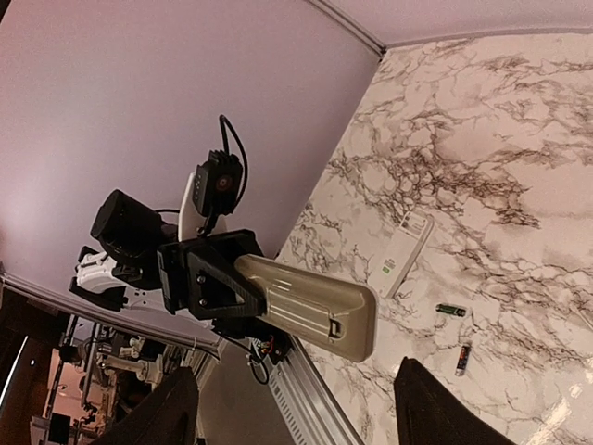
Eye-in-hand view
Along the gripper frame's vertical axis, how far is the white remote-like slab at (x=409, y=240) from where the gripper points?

14.7 centimeters down

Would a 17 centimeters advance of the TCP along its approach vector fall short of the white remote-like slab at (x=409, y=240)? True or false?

true

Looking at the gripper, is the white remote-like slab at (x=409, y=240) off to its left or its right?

right

